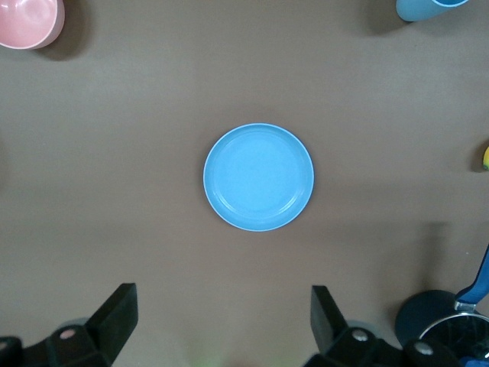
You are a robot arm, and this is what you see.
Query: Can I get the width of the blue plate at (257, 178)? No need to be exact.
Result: ~20 cm.
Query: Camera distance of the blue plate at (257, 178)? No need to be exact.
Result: ~55 cm.
